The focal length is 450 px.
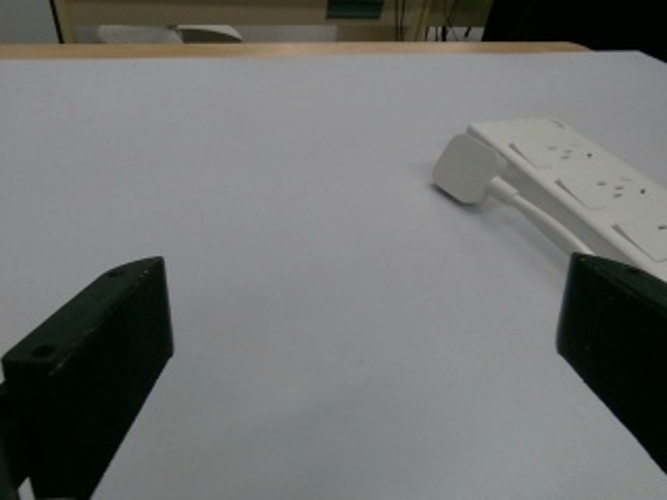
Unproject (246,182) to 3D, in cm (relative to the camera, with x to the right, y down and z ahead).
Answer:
(-5.3, -4.1, 27.3)

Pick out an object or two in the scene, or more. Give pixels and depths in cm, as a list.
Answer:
- plug (465,167): 28.1 cm

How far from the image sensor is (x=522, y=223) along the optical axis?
285 mm

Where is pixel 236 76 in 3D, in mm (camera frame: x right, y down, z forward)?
(-85, -151, 389)

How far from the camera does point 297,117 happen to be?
34.6cm

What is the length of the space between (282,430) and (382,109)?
29.1cm

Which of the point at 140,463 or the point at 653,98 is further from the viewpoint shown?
the point at 653,98

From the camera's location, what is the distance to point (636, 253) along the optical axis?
0.779ft

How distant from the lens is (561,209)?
26.7cm

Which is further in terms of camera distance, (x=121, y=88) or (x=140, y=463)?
(x=121, y=88)

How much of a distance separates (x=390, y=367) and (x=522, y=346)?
0.066 meters

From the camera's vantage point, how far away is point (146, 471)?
0.476 feet

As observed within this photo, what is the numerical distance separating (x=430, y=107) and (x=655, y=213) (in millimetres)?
194

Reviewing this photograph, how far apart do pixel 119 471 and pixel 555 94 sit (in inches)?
19.47

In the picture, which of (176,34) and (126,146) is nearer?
(126,146)

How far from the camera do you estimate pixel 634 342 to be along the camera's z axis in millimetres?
81

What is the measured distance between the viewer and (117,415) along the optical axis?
0.076 m

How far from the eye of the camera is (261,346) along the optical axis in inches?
7.42
